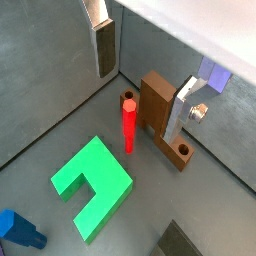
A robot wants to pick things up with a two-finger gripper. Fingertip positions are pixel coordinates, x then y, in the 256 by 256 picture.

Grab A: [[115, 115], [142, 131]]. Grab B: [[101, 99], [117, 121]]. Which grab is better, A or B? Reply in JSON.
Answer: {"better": "A", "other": "finger_hits_object"}

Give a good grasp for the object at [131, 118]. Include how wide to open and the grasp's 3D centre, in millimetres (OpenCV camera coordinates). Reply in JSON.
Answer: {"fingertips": [[116, 121], [141, 122]], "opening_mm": 42, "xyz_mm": [7, -10, 271]}

